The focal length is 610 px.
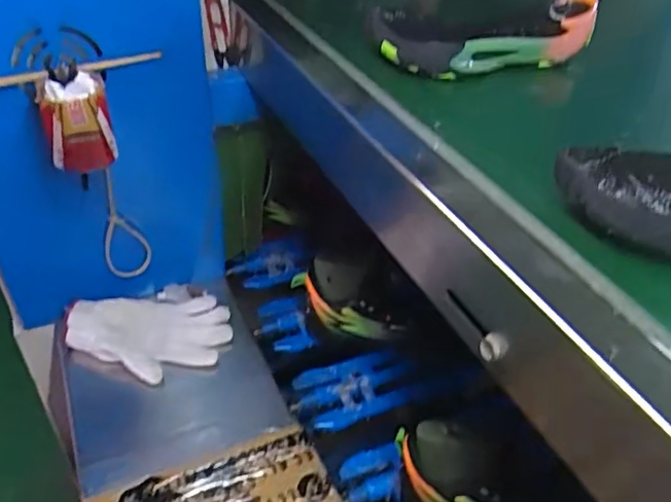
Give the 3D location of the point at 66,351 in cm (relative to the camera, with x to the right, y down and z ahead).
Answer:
(-34.9, 13.0, 78.7)

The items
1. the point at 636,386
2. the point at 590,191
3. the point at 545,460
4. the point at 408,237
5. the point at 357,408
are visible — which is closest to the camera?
the point at 636,386

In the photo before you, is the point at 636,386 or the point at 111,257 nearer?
the point at 636,386

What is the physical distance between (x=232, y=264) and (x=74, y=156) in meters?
0.365

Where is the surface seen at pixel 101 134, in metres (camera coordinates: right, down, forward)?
(-0.241, -0.120, 0.624)

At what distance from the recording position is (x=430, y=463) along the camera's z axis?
0.605 meters

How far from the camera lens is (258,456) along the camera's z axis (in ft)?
2.193

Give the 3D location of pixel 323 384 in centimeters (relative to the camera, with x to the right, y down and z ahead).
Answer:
(-1.5, 17.2, 78.3)

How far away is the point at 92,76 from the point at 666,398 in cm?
59.1

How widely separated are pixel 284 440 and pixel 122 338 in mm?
249

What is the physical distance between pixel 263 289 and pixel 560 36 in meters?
0.555

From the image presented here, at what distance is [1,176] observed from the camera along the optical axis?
2.289 ft

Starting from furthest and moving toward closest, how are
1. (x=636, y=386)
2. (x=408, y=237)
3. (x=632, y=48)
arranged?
(x=632, y=48) > (x=408, y=237) > (x=636, y=386)

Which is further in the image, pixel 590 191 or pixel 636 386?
pixel 590 191

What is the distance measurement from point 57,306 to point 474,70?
23.92 inches

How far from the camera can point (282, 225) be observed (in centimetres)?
100.0

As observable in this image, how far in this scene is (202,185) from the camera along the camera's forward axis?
88.4cm

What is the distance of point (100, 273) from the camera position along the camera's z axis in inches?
31.57

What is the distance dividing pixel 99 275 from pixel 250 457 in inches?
12.71

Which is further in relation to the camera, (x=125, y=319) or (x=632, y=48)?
(x=632, y=48)

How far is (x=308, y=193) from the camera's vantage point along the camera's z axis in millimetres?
890

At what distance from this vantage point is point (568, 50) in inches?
23.74

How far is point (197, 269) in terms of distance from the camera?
966mm
